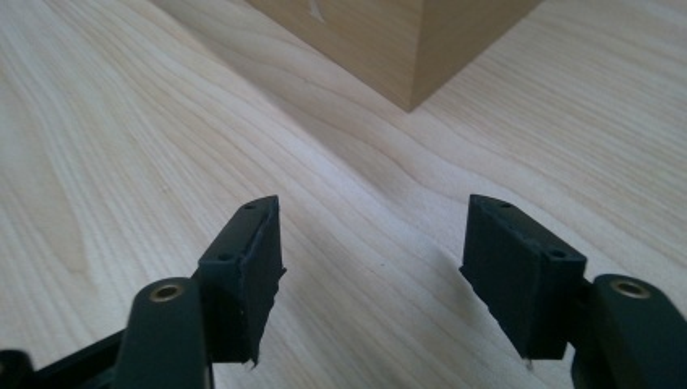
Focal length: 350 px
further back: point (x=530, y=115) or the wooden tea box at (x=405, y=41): Point (x=530, y=115).
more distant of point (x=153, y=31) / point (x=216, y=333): Point (x=153, y=31).
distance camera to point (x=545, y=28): 16.2 centimetres.
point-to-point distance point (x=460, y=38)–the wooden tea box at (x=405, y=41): 3.0 centimetres.
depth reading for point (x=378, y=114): 14.5 centimetres.
